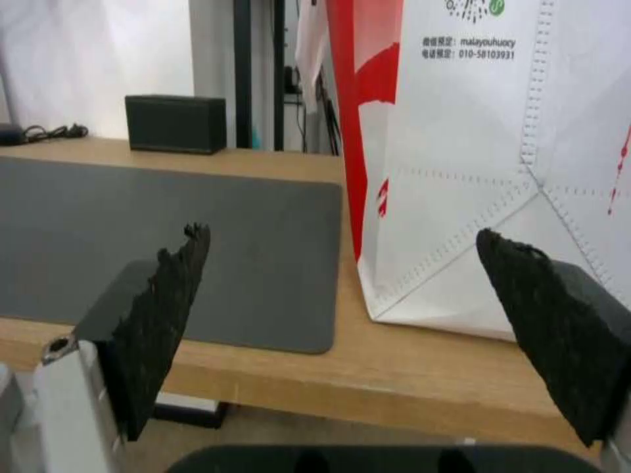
Out of the surface at column 105, row 50 and the bag at column 493, row 164, closest to the camera is the bag at column 493, row 164.
Along the camera's viewing axis, the surface at column 355, row 414 is 240mm out.
The actual distance between the surface at column 114, row 106 and the bag at column 493, row 164 is close to 968mm.
